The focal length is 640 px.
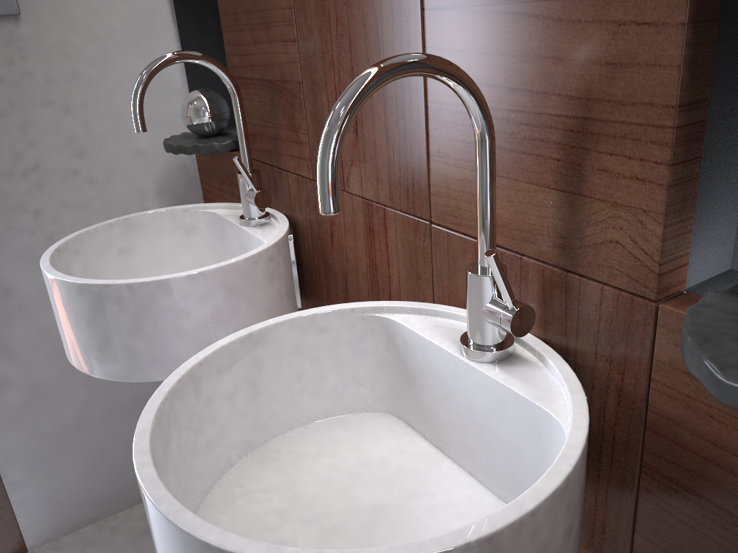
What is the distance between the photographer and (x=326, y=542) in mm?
640

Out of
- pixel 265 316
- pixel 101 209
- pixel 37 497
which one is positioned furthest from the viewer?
pixel 37 497

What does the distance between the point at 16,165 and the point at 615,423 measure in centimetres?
130

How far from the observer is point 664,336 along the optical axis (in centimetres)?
55

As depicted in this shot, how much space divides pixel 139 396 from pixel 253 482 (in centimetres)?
105

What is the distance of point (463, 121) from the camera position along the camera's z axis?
69cm

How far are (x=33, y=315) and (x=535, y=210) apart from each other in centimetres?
126

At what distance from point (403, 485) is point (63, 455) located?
1.22m

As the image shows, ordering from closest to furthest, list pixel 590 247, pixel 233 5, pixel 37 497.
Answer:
pixel 590 247 < pixel 233 5 < pixel 37 497

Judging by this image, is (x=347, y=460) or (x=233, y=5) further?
(x=233, y=5)

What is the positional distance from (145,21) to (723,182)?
1277 millimetres

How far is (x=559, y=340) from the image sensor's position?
656mm

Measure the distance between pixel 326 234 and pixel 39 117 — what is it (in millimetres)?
751

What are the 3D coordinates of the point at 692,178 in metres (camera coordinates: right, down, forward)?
(0.26, -0.08, 0.52)

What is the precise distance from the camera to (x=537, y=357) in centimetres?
66

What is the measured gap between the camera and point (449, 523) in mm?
652

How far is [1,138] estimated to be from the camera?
4.39ft

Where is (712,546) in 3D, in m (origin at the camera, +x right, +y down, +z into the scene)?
(0.30, 0.24, 0.56)

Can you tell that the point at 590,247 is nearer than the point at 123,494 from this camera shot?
Yes

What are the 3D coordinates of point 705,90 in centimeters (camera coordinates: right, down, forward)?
(26, -14, 50)

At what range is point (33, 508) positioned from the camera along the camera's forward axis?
160 cm

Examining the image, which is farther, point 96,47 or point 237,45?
point 96,47

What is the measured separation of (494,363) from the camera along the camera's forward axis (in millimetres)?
657
